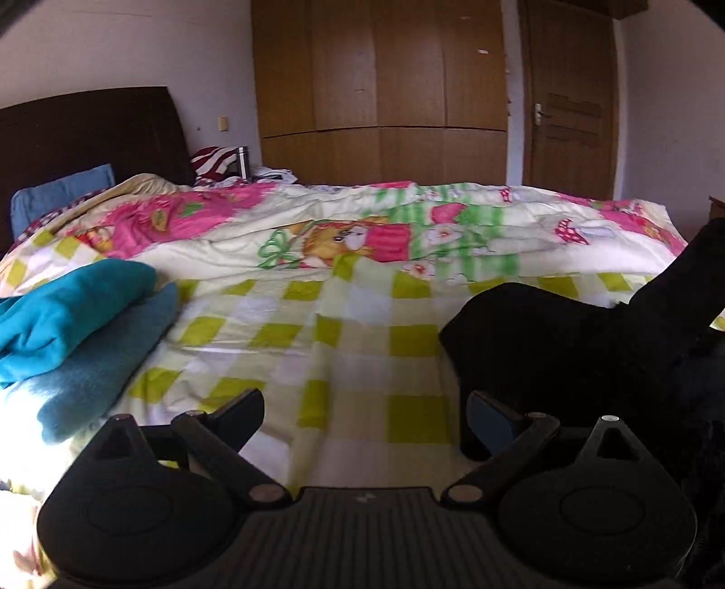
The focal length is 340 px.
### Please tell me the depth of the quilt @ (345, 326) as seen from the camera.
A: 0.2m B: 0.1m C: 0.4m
C

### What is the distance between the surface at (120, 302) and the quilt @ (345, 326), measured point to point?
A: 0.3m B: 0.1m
A

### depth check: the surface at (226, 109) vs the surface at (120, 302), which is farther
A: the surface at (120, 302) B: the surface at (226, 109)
B

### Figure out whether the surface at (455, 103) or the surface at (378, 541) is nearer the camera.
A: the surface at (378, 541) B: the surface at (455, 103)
A

